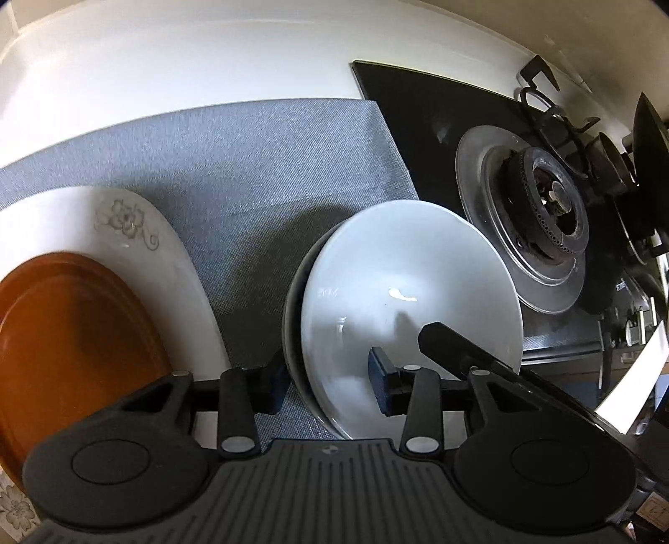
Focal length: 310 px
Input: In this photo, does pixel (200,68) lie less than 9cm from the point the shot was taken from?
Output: no
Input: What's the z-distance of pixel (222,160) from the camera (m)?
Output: 0.184m
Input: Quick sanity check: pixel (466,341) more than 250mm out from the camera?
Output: no
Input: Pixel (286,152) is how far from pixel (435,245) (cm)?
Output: 11.6cm
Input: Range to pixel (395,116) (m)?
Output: 0.246m
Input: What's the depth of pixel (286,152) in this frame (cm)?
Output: 20.0cm
